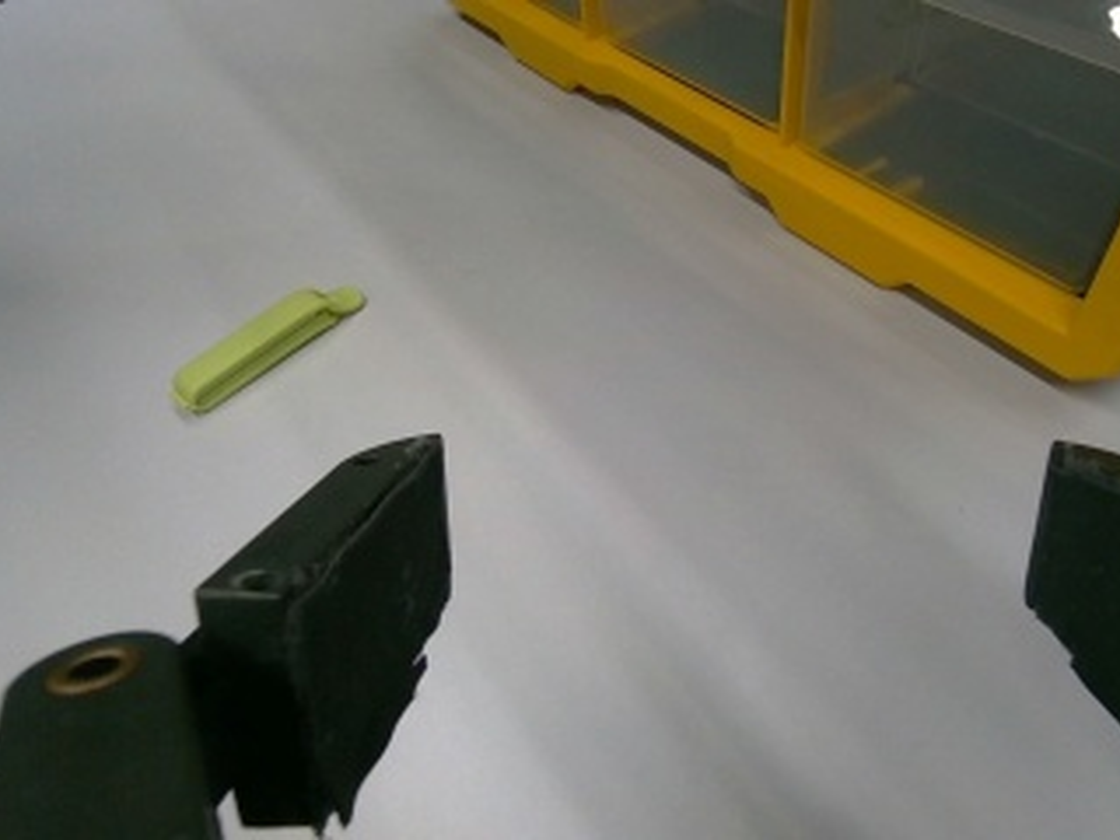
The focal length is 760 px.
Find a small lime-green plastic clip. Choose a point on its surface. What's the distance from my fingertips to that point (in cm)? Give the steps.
Where the fingertips would meet: pixel (723, 478), depth ≈ 11.2 cm
Small lime-green plastic clip: pixel (313, 309), depth ≈ 25.5 cm
Forward = object depth − fingertip depth = 25.5 − 11.2 = 14.3 cm
Right of the fingertips ≈ -12.6 cm
Down from the fingertips ≈ -4.6 cm
Distance = √(forward² + right² + down²) = √(14.3² + (-12.6)² + (-4.6)²) = 19.6 cm
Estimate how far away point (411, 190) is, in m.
0.314
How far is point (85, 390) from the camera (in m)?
0.253
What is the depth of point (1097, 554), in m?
0.085
